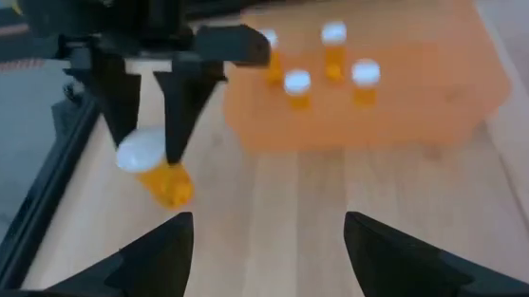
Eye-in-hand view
Is the white cap at [141, 148] at a distance of less than 400 mm from the tips of the gripper fingers? Yes or no?
Yes
Quick sanity check: is the orange tray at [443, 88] closer than 690 mm to the end effector tips? Yes or no?
Yes
Side offset from my fingertips to the bottle at [165, 179], in millimeters? Use a full sentence.
The lateral move that lines the hand up with the bottle at [165, 179] is 83 mm left.
Would the bottle at [165, 179] remain out ahead of the end effector after it moves 90 mm forward? Yes or no?
Yes
